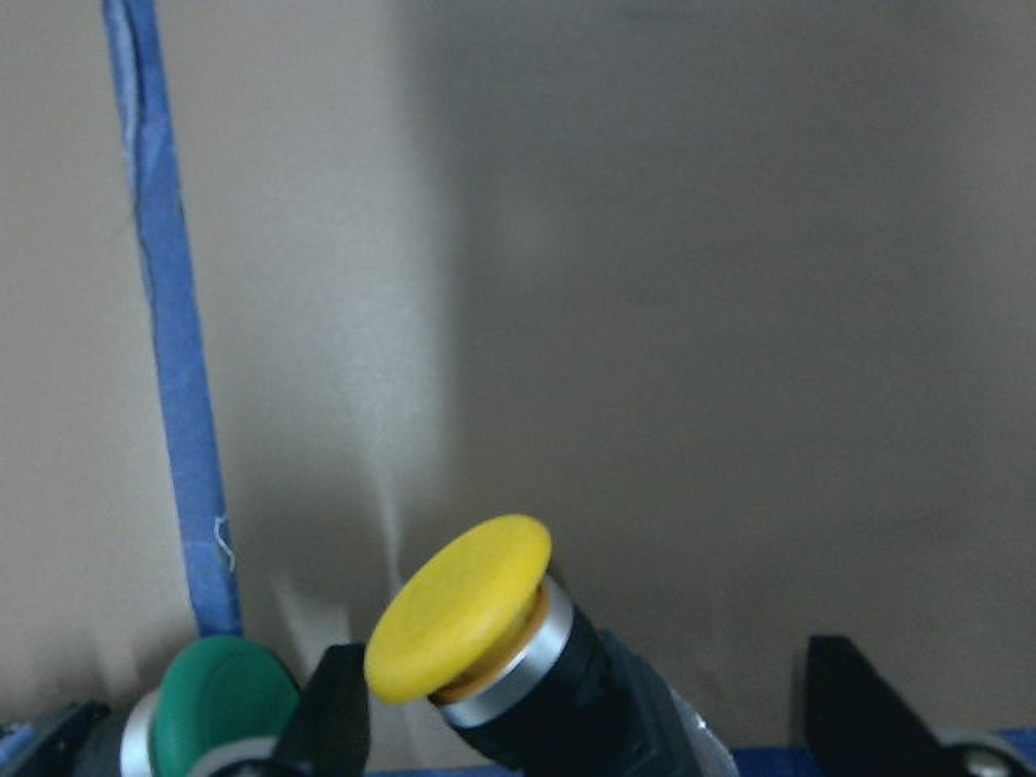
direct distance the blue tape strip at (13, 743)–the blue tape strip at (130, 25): 138 millimetres.
